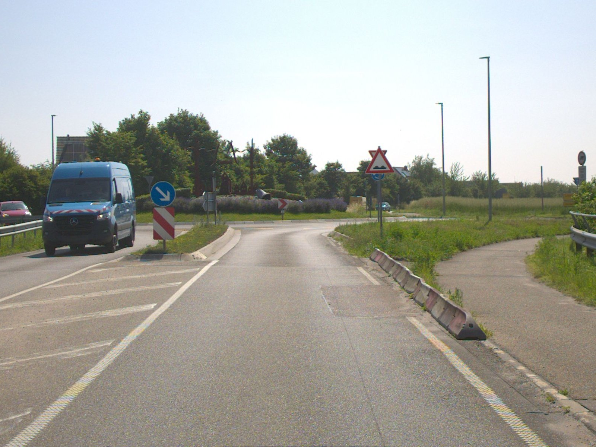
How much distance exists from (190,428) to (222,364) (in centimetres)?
305

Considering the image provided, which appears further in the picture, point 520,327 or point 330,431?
point 520,327

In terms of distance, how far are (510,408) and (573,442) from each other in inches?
45.9

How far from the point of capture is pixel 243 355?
39.7 feet

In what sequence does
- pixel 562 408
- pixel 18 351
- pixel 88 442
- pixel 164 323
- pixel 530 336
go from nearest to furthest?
pixel 88 442 < pixel 562 408 < pixel 18 351 < pixel 530 336 < pixel 164 323

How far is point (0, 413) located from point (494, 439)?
3.46m

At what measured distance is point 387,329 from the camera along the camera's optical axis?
14599 mm

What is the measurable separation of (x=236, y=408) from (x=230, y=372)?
1728 mm

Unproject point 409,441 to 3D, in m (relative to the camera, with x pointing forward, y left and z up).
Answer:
(8.01, -0.70, -1.36)

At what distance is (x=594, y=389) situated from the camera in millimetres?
9965

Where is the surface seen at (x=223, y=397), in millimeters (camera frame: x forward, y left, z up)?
(9636, 563, -1303)

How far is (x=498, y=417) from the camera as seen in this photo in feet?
29.1

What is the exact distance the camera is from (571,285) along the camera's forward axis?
2098 centimetres

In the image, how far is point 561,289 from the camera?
21061 mm

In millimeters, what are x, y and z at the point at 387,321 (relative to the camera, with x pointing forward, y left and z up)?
(15616, -1102, -1187)

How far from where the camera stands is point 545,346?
12844 mm

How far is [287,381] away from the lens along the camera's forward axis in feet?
34.3

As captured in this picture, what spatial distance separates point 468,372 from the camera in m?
11.0

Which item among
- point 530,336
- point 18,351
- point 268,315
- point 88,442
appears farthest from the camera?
point 268,315

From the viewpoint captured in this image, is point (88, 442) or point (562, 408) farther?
point (562, 408)

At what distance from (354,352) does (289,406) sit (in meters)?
3.20

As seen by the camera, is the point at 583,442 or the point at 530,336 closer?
the point at 583,442

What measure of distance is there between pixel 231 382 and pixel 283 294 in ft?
29.0
